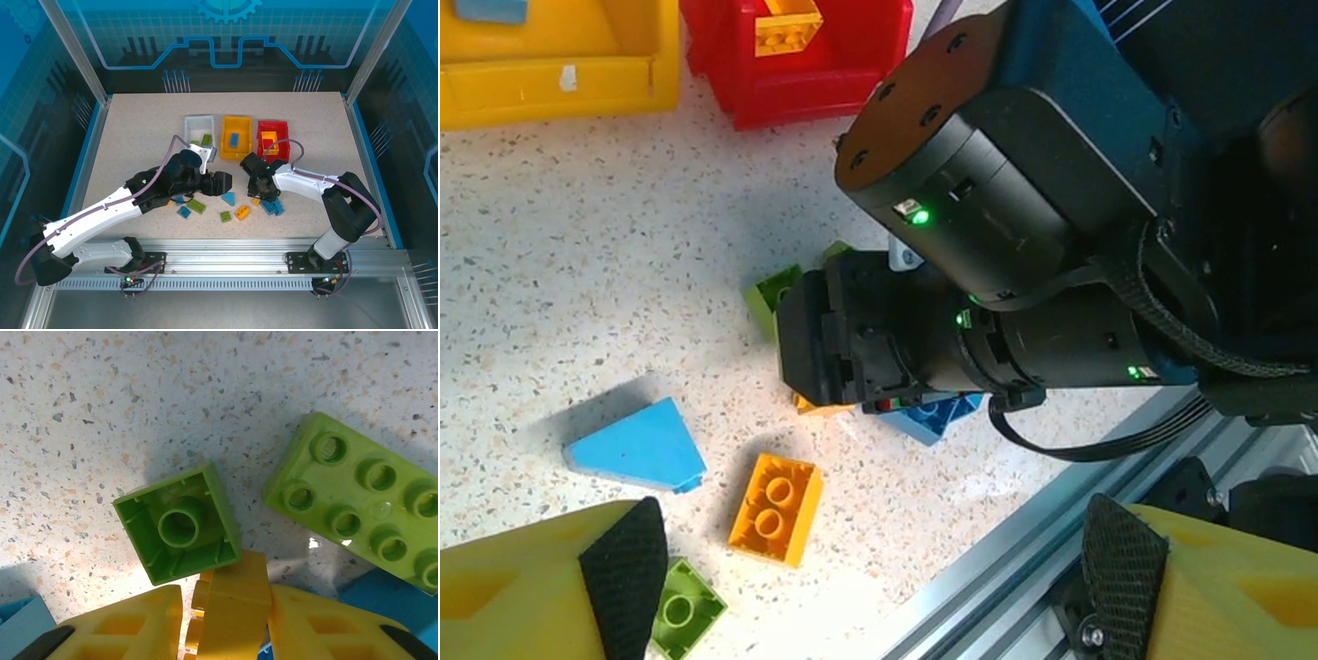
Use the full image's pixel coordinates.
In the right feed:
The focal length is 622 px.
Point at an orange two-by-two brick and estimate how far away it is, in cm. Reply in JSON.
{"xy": [776, 507], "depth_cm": 30.8}
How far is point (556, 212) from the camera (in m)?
0.31
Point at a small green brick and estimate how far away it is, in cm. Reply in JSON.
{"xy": [686, 611], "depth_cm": 27.3}
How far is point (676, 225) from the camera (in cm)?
34.4
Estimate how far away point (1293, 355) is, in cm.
13.8
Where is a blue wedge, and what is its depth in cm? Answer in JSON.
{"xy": [635, 447], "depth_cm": 27.2}
